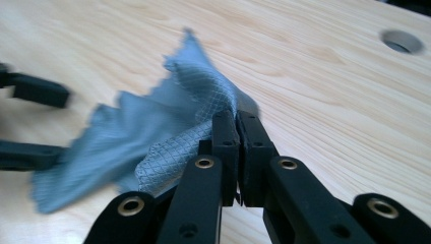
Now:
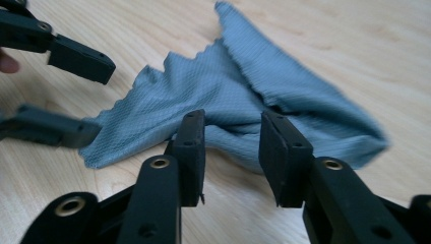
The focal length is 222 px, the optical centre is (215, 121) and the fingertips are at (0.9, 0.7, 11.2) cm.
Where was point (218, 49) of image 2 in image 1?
[172, 82]
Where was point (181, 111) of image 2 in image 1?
[130, 152]
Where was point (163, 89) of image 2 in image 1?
[115, 128]
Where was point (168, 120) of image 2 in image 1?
[117, 160]
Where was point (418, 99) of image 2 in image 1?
[359, 121]
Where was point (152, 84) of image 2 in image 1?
[105, 123]
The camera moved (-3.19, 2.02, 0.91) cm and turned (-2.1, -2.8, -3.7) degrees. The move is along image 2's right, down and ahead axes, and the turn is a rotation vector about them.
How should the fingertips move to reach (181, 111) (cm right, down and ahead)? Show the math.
Same point in image 1: (130, 152)
Lens distortion: small
Corrected for the turn = (130, 152) rotated by (2.1, 2.8, 3.7) degrees = (141, 138)
Parallax in x = 141 - 181 = -40 px
Pixels from centre = 141 - 215 = -74 px
Depth = (focal length × move right - pixels from centre × move ahead) / parallax = (222 × (-3.19) - (-74) × 0.91) / (-40) = (-708.18 - (-67.34)) / (-40) = -640.84 / (-40) = 16.0 cm
Right of the camera = (x - centre x) × depth / focal length = (181 - 215) × 16.0 / 222 = -2.5 cm
Down from the camera = (y - centre y) × depth / focal length = (111 - 121) × 16.0 / 222 = -0.7 cm
Offset = (right, down, depth) - fingertips = (-2.5, -0.7, 16.0) - (0.9, 0.7, 11.2) = (-3.4, -1.4, 4.8) cm
Is that point where the fingertips would close? no
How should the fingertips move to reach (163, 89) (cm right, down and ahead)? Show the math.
Same point in image 1: (115, 128)
Lens distortion: small
Corrected for the turn = (115, 128) rotated by (2.1, 2.8, 3.7) degrees = (128, 114)
Parallax in x = 128 - 163 = -35 px
Pixels from centre = 128 - 215 = -87 px
Depth = (focal length × move right - pixels from centre × move ahead) / parallax = (222 × (-3.19) - (-87) × 0.91) / (-35) = (-708.18 - (-79.17)) / (-35) = -629.01 / (-35) = 18.0 cm
Right of the camera = (x - centre x) × depth / focal length = (163 - 215) × 18.0 / 222 = -4.2 cm
Down from the camera = (y - centre y) × depth / focal length = (89 - 121) × 18.0 / 222 = -2.6 cm
Offset = (right, down, depth) - fingertips = (-4.2, -2.6, 18.0) - (0.9, 0.7, 11.2) = (-5.1, -3.3, 6.8) cm
Is that point where the fingertips would close? no
